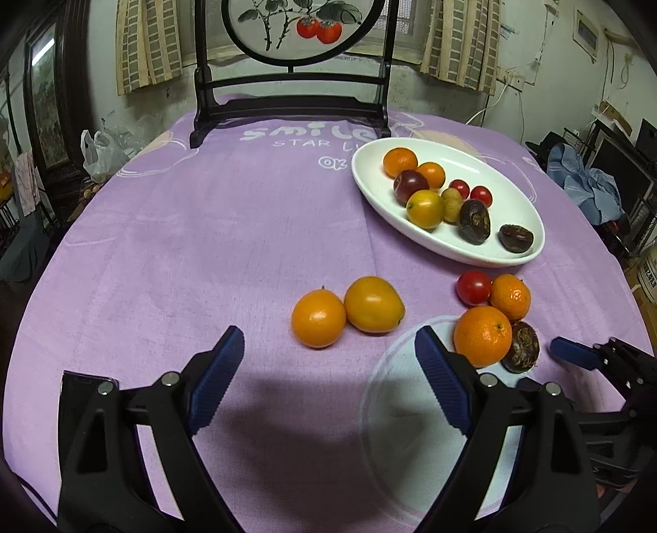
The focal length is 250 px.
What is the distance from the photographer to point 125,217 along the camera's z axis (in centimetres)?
22.5

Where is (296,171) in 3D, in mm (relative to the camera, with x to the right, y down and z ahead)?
(-40, -111, 300)

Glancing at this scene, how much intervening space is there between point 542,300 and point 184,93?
1318 millimetres

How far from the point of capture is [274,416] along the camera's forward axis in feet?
0.420

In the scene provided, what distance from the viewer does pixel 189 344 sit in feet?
0.497

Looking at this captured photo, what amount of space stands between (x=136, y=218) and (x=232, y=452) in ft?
0.848

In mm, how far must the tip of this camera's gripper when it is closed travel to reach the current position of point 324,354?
40

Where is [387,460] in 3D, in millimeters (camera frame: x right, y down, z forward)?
(35, 119, 112)

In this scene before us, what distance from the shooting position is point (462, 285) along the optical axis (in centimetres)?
18.2

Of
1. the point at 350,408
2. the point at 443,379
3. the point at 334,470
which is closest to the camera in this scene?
the point at 443,379

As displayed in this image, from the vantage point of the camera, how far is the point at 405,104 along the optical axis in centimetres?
91.9

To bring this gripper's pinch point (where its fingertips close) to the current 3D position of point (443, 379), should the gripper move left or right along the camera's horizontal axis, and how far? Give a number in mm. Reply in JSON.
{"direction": "right", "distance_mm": 44}

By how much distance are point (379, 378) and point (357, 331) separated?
0.123ft

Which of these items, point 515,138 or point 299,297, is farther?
point 515,138

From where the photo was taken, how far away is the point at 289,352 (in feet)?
0.516

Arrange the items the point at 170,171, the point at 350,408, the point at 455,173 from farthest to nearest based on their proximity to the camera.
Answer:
the point at 455,173 > the point at 170,171 > the point at 350,408

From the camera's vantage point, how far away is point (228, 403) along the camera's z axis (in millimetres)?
130

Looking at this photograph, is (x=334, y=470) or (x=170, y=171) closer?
(x=334, y=470)

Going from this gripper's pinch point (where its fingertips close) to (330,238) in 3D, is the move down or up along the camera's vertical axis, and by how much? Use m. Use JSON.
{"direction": "up", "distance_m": 0.055}

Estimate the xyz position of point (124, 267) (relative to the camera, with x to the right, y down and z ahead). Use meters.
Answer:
(-0.195, 0.007, 0.184)

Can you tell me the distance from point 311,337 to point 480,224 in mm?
190

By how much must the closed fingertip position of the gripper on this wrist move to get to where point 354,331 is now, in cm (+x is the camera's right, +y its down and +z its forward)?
(1.9, 1.6, 4.1)

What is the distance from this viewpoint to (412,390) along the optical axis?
0.471 ft

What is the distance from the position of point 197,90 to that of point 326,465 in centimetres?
53.6

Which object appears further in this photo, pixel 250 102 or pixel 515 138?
pixel 515 138

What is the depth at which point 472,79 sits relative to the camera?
0.664 metres

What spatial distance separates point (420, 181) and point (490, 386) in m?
0.218
